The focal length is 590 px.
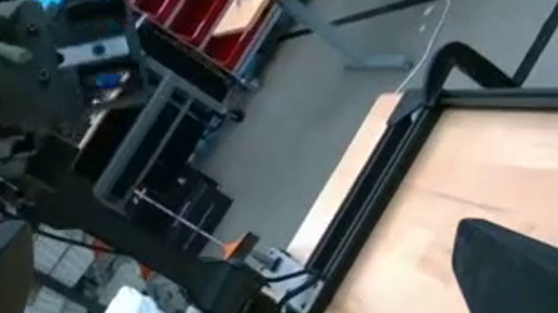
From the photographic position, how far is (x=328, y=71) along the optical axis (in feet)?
12.060

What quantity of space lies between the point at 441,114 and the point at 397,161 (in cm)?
8.4

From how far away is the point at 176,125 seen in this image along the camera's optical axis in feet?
14.461

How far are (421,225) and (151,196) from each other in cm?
342.4

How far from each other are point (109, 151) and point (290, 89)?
134.8 centimetres

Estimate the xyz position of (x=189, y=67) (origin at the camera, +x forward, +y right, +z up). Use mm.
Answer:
(4505, -709, 693)

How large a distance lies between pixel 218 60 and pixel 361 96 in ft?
5.823

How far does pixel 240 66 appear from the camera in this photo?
467.7 cm

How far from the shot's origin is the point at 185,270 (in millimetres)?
712

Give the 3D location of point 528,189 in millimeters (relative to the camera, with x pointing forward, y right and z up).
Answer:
(619, 239, -31)

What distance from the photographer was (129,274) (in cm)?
285.5

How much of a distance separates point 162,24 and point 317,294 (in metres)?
3.912

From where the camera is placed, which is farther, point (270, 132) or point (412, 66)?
point (270, 132)

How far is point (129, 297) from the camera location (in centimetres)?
241.6

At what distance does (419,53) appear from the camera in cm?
283.8

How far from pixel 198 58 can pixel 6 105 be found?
433.5cm

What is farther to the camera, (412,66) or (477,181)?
(412,66)

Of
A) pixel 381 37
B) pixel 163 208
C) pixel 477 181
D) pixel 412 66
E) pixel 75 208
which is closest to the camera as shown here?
pixel 75 208

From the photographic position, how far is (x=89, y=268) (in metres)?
2.783

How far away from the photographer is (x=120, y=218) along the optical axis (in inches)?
26.19

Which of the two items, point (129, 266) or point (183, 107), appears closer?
point (129, 266)

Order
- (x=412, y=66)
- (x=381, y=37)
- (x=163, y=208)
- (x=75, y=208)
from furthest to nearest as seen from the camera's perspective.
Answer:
(x=163, y=208) > (x=381, y=37) > (x=412, y=66) > (x=75, y=208)

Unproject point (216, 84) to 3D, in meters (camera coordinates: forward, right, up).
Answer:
(4.602, -0.507, 0.573)
